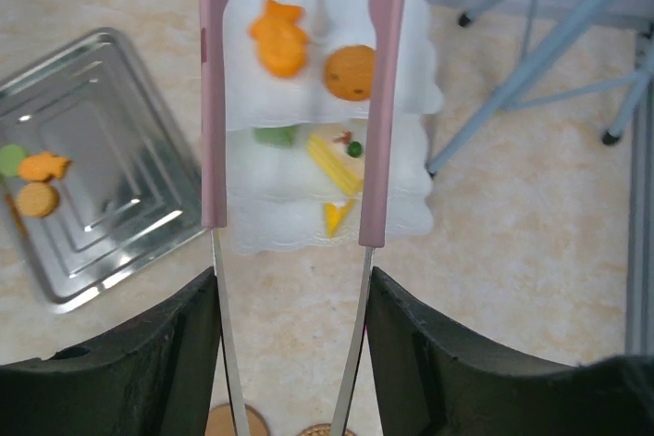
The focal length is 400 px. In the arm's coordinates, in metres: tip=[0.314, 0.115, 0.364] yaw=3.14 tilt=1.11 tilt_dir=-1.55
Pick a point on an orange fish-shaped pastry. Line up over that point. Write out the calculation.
Orange fish-shaped pastry: at (281, 38)
Spot straight below the gripper: (315, 303)
Gap right in the image ≈ -0.015 m
Gap up in the image ≈ 0.163 m
Image right, in the arm's axes = (cos(yaw), sin(yaw)) = (cos(3.14), sin(3.14)) = (-1.000, 0.002)
Image up, in the arm's axes = (-sin(yaw), cos(yaw)) = (-0.002, -1.000)
Move = gap right * image right + gap up * image up = -0.015 * (-1.000, 0.002) + 0.163 * (-0.002, -1.000) = (0.015, -0.163) m
New position = tip + move = (0.314, 0.115) + (0.015, -0.163) = (0.329, -0.048) m
Distance to move = sqrt(0.015^2 + (-0.163)^2) = 0.164 m
Lined up already (within 0.02 m)? 0.164 >= 0.02, so no
